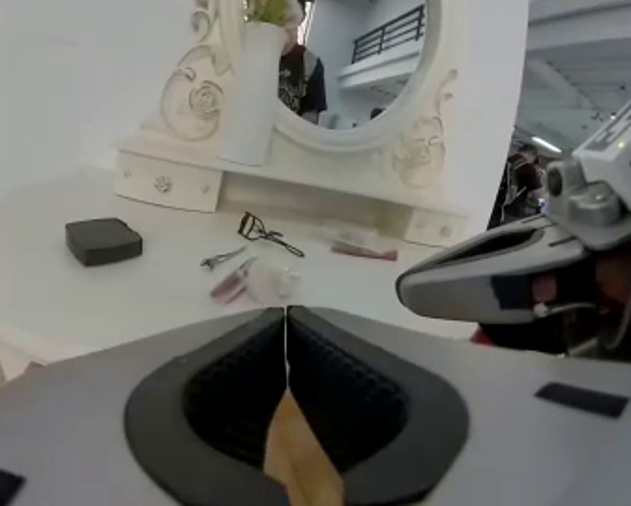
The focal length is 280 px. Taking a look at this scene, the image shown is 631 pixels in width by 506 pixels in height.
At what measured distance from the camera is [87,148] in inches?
16.67

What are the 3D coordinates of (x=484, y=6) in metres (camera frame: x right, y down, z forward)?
(0.496, -0.637, 0.533)

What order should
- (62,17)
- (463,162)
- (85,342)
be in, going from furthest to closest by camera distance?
(463,162), (62,17), (85,342)

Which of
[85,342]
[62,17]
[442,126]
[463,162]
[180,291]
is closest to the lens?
[85,342]

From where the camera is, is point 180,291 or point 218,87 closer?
point 180,291

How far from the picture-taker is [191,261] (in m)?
0.292

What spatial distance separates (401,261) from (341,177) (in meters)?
0.233

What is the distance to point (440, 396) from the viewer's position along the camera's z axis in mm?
66

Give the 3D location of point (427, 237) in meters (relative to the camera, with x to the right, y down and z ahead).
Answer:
(0.239, -0.028, 0.594)

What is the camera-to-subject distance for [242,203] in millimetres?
543

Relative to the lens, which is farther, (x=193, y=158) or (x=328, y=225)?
(x=328, y=225)

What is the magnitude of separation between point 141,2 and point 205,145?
31.5 cm

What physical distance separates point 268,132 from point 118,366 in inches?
17.53

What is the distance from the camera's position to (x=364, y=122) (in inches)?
23.10

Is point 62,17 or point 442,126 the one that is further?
point 442,126

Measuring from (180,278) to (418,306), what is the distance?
21.1cm

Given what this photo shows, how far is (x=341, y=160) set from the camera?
1.908 feet

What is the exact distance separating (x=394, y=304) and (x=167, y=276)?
0.247 metres

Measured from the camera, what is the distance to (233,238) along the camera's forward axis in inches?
14.76

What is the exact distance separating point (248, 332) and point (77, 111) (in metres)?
0.597

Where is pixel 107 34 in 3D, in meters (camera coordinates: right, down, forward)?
(-0.392, -0.389, 0.339)

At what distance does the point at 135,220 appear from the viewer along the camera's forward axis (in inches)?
13.04

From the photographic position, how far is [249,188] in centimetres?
54.1
